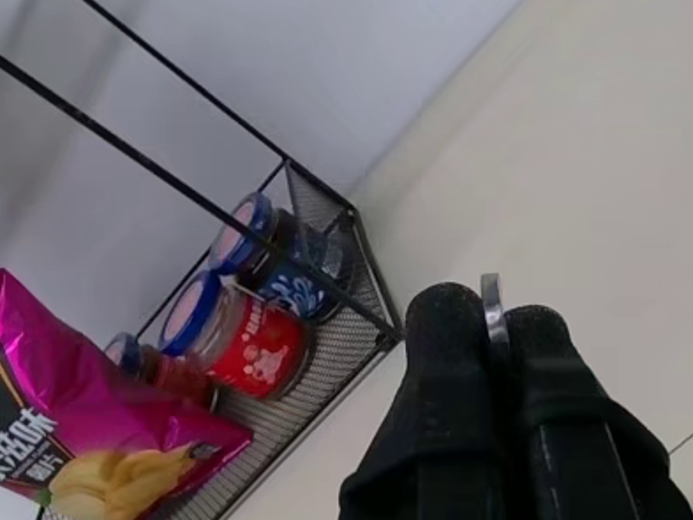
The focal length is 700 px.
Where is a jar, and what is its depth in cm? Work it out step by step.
Location: (251, 346)
Edge pixels: (172, 305), (303, 370)
Apparent size = √((303 − 172)² + (370 − 305)²) = 146 px
Actual size ≈ 9.6 cm
Depth = focal length × actual size / apparent size = 700 × 9.6 / 146 = 46.0 cm
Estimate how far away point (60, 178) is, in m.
0.55
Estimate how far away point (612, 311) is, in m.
0.28
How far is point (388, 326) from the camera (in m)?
0.39
